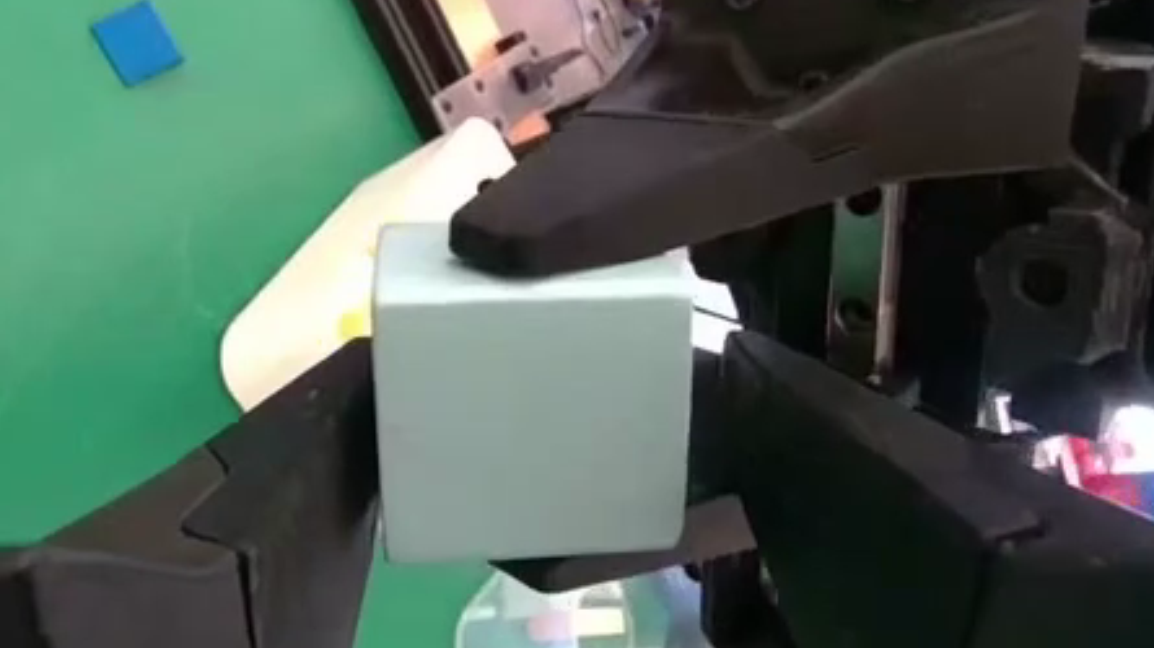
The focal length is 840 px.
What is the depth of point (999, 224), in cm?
12.6
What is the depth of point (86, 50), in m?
0.354
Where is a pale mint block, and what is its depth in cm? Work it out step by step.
Position in the image: (530, 395)
Edges: (377, 392), (691, 392)
Apparent size = 691 - 377 = 314 px
Actual size: about 3.2 cm
Depth = focal length * actual size / apparent size = 840 * 3.2 / 314 = 8.6 cm
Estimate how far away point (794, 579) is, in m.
0.084
